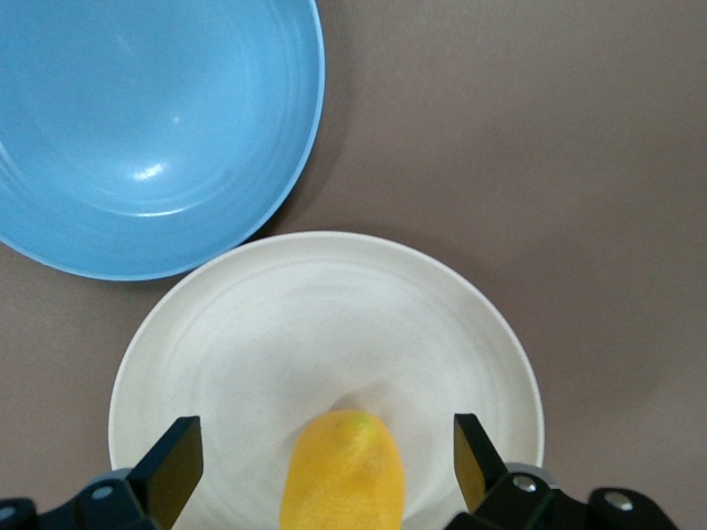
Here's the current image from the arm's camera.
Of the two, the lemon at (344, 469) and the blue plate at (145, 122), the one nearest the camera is the lemon.
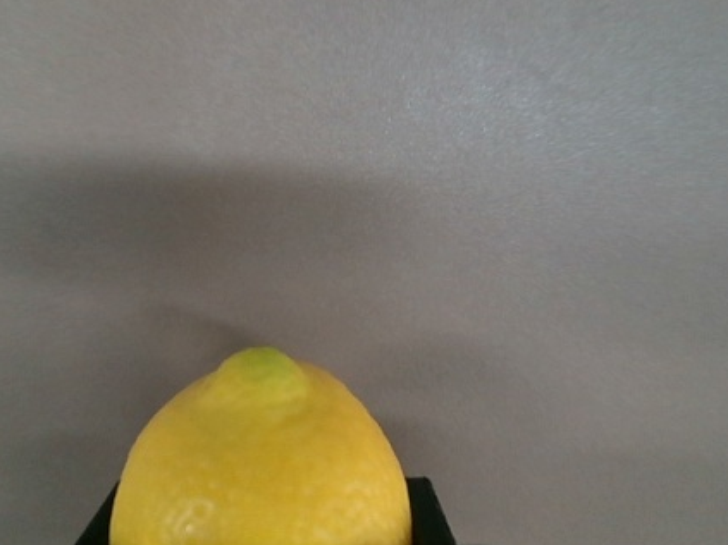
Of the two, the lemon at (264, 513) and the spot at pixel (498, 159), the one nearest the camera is the lemon at (264, 513).
